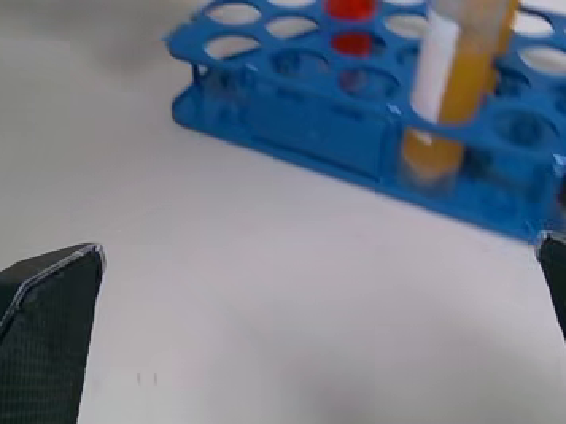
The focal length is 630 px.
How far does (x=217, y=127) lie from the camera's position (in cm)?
31.4

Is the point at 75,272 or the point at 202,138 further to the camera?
the point at 202,138

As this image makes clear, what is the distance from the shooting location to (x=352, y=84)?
0.290 m

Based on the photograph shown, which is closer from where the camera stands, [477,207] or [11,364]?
[11,364]

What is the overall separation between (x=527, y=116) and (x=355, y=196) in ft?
0.267

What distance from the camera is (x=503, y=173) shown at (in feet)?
0.947

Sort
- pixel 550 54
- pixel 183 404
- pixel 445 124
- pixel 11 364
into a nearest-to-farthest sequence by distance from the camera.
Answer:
pixel 11 364
pixel 183 404
pixel 445 124
pixel 550 54

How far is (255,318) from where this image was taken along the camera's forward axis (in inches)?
9.21

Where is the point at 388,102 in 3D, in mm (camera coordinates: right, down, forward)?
(45, -47, 272)

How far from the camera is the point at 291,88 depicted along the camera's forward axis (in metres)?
0.278

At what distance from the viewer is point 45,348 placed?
0.075 metres

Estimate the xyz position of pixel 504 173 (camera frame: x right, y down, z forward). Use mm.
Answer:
(101, -17, 288)

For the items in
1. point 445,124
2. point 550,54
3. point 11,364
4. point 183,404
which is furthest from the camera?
point 550,54

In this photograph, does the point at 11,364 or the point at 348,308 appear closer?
the point at 11,364

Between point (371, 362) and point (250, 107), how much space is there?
0.441ft

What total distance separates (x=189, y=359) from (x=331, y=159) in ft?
0.396

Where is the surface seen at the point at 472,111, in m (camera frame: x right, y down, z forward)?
(0.079, -0.042, 0.264)

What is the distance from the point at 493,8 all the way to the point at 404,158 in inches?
2.94

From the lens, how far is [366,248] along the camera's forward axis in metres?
0.265

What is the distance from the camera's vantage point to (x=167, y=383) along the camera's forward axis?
212 mm

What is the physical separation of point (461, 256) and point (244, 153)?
0.114 m

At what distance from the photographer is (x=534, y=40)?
1.040ft

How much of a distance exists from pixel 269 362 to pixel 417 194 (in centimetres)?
10.9
